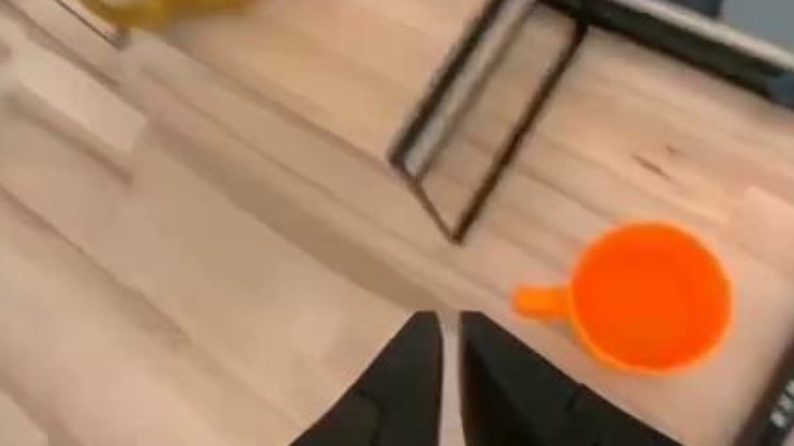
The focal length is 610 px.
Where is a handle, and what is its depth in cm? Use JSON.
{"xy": [537, 302], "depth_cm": 38.4}
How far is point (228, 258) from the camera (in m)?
0.51
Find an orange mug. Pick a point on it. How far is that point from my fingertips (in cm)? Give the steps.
Where the fingertips would meet: pixel (458, 335), depth ≈ 10.9 cm
Orange mug: pixel (645, 300), depth ≈ 39.5 cm
Forward = object depth - fingertip depth = 39.5 - 10.9 = 28.6 cm
Right of the fingertips ≈ 15.1 cm
Down from the fingertips ≈ 2.7 cm
Straight-line distance = √(forward² + right² + down²) = √(28.6² + 15.1² + 2.7²) = 32.5 cm
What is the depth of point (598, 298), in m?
0.40
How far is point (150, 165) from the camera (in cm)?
55.3
